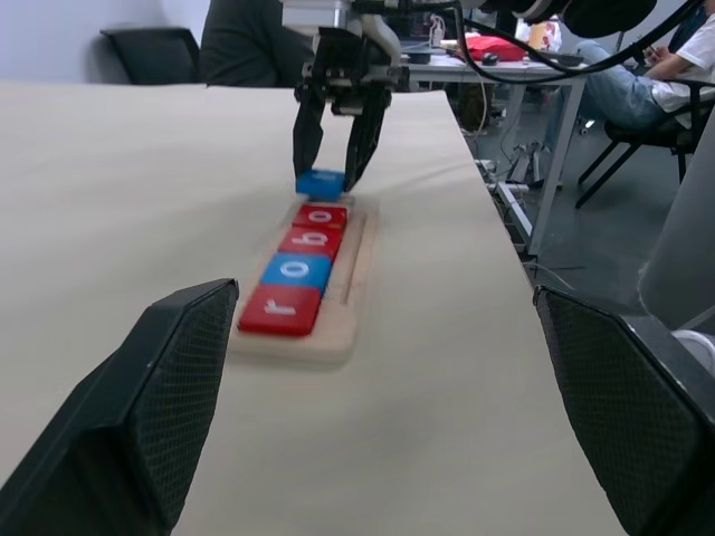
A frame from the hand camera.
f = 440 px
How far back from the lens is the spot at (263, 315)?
roughly 179 millimetres
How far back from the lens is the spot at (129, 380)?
roughly 61 millimetres
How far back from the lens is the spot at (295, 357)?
roughly 179 millimetres
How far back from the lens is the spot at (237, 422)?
roughly 151 millimetres
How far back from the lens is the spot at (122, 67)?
roughly 999 millimetres
